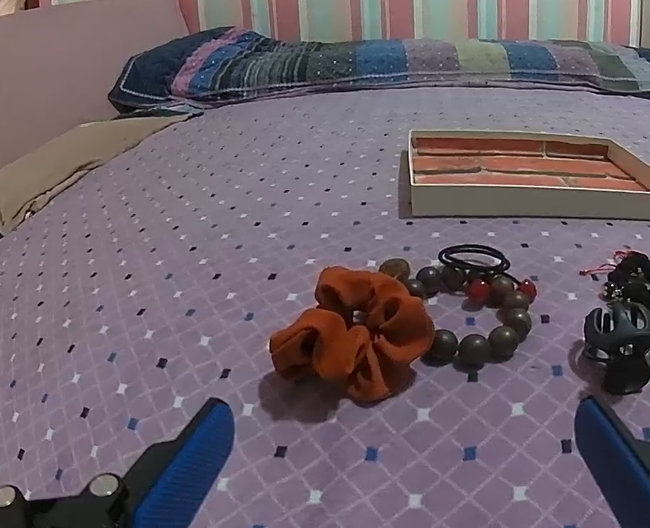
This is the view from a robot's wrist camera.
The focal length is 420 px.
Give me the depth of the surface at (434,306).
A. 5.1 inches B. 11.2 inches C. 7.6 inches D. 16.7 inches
B.
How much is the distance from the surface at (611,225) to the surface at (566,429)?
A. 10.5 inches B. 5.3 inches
A.
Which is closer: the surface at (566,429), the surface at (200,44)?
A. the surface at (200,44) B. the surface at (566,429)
B.
